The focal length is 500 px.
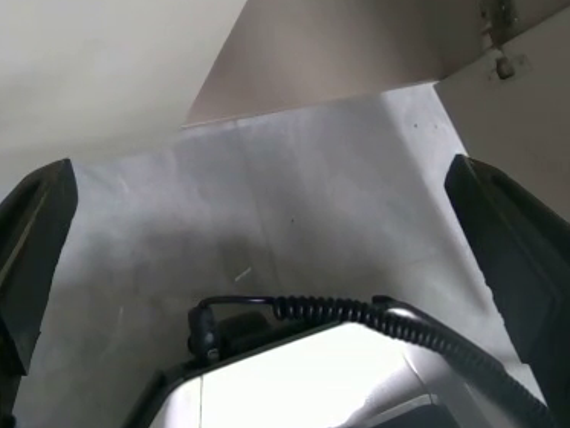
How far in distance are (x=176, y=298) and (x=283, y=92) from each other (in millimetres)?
297

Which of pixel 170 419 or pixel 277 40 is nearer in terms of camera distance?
pixel 170 419

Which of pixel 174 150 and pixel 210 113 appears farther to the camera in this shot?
pixel 174 150

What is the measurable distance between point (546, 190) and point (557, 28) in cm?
20.0

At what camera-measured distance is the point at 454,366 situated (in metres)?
0.52

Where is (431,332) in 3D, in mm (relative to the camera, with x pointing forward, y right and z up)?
(506, 139, -114)

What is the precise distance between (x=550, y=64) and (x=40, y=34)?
1.767ft

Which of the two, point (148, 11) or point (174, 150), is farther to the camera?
point (174, 150)

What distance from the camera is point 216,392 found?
0.42m

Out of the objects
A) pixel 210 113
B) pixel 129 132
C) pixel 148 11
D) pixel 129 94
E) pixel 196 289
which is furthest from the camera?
pixel 196 289

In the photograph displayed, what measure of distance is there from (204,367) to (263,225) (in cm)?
30.4

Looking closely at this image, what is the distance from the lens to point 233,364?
421mm

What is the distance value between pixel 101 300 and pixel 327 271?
0.32m

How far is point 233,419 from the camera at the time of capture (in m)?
0.43

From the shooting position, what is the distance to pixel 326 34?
621 millimetres

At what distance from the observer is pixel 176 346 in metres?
0.64

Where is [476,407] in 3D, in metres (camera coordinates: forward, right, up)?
(0.526, 0.187, -0.192)

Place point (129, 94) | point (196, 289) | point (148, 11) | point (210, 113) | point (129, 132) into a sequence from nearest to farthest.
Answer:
point (148, 11) < point (129, 94) < point (129, 132) < point (210, 113) < point (196, 289)

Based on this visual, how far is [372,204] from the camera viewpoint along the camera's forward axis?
2.539 ft

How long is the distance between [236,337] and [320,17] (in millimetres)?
401

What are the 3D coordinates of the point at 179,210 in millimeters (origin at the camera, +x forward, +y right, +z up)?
(659, -143, 5)

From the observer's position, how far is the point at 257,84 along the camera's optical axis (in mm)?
583

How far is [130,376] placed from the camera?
0.62m
